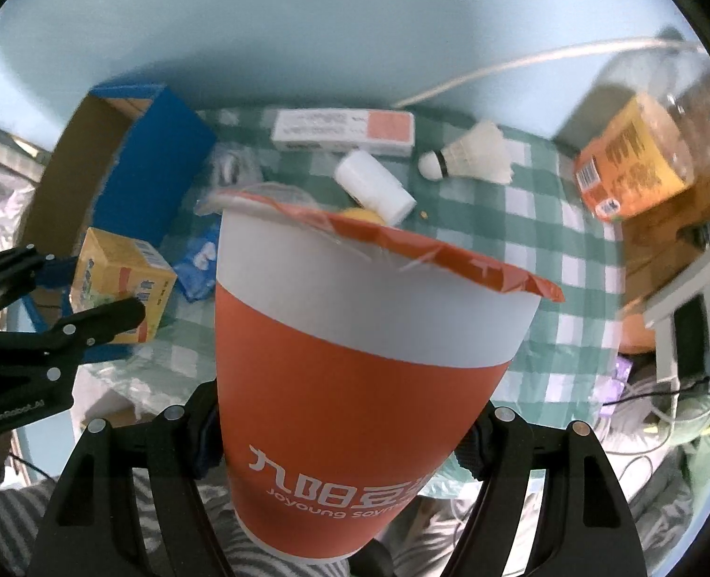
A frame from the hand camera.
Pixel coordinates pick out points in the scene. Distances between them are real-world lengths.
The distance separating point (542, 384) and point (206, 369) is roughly 34.1 centimetres.
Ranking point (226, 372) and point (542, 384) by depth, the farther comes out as point (542, 384).
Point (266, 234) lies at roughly 5.0 centimetres from the camera.
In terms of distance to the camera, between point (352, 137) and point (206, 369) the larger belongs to point (206, 369).
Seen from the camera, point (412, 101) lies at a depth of 25.1 centimetres.
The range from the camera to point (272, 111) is 30.5 centimetres.
